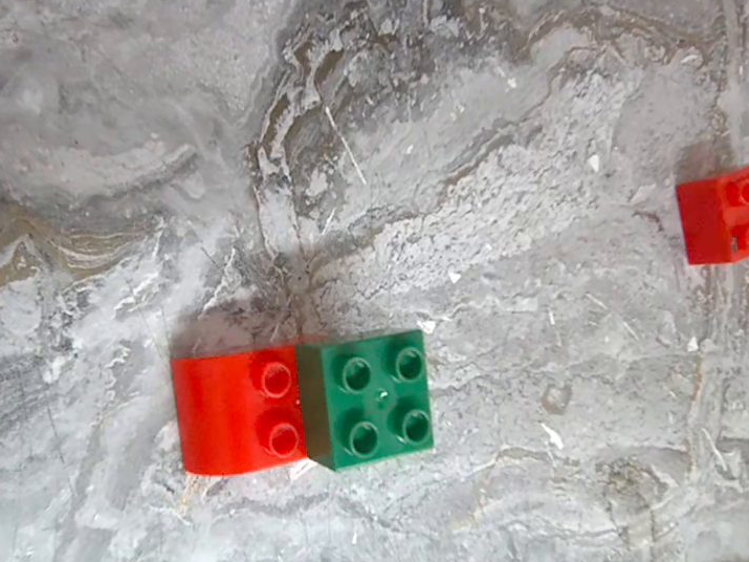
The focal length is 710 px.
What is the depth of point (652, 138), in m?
0.280
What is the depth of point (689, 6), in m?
0.286
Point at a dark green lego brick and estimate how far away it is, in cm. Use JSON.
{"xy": [362, 379], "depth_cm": 18.7}
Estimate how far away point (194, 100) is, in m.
0.209
